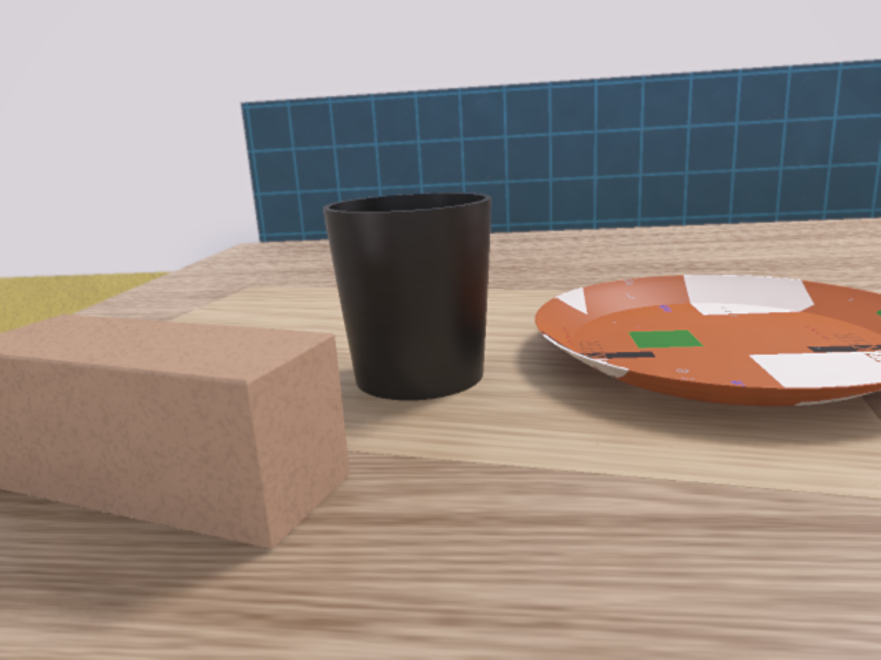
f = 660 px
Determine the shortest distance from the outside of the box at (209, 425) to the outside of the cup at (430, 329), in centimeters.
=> 5.8
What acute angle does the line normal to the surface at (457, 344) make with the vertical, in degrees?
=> 85
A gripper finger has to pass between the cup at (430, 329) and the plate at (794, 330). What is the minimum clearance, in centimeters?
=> 2.6
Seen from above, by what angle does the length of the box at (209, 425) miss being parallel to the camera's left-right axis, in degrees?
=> 22
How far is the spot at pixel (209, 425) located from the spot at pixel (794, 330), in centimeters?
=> 28.1
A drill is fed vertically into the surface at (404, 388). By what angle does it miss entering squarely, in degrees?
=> 85
